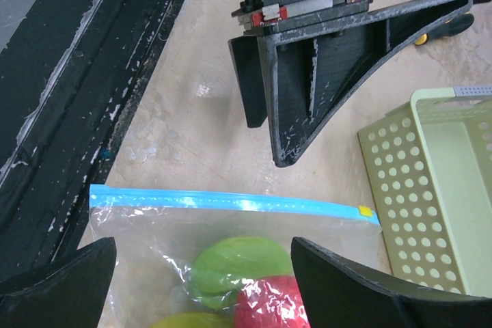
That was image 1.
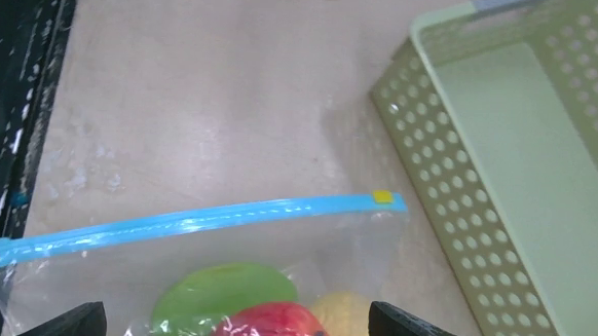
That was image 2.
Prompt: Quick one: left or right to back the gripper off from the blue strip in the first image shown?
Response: right

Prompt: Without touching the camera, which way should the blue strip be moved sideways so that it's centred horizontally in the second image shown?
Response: right

